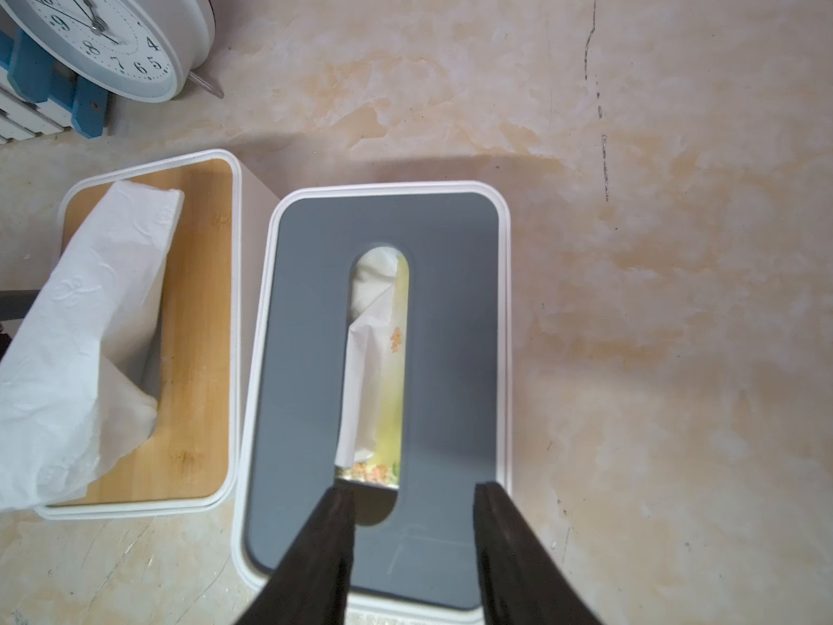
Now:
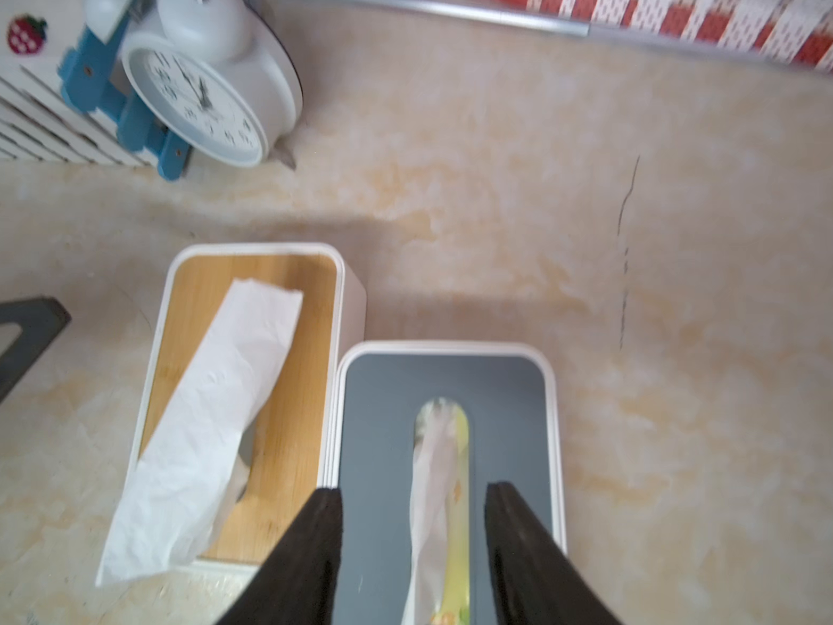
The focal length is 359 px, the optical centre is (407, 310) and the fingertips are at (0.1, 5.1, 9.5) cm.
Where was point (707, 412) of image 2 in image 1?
[716, 246]
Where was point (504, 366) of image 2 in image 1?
[450, 205]
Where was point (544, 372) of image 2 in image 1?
[498, 209]
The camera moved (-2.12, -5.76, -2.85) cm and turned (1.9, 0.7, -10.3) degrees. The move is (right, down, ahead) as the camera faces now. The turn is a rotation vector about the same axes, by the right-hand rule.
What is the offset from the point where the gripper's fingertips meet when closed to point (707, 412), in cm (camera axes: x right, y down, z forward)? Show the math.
Match in image 1: (716, 246)
Lens distortion: small, but non-square pixels can throw off triangulation
Estimated depth ≈ 23.3 cm
Right of the camera ≈ 19.5 cm
Down from the camera ≈ 6.2 cm
Offset = (right, down, depth) - fingertips = (19.5, 6.2, 23.3) - (0.1, 5.1, 9.5) = (19.4, 1.1, 13.8) cm
Between the fingers? no
